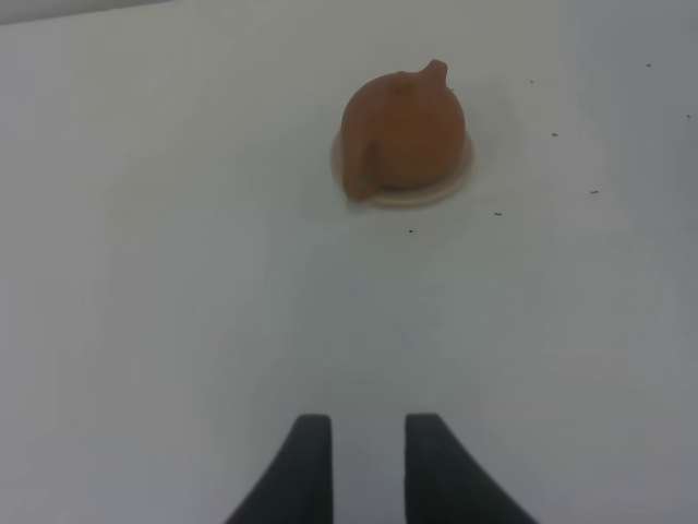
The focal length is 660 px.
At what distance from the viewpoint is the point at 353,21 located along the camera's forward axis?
0.597m

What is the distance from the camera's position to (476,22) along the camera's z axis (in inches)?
22.67

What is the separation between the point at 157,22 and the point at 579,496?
0.541 m

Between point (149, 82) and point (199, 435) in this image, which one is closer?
point (199, 435)

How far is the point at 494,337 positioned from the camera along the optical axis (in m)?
0.402

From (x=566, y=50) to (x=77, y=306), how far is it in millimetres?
422

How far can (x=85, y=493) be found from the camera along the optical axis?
378mm

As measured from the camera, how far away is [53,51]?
0.627 metres

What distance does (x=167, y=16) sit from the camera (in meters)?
0.636

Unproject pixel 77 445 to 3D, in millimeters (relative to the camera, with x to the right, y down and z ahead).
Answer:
(-159, 110, 395)

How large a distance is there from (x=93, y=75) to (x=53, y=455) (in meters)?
0.350

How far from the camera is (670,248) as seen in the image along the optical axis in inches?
16.69

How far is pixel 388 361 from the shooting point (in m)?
0.401

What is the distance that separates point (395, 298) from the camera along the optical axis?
0.426 metres

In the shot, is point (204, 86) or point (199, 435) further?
point (204, 86)

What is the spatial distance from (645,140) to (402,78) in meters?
0.180

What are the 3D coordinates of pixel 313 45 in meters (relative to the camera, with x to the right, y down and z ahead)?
(-0.029, -0.188, 0.584)

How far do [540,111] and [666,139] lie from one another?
9.0cm

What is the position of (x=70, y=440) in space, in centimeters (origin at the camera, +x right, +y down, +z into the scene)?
(-16.4, 10.7, 39.8)

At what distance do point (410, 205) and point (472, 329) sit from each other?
10.7cm
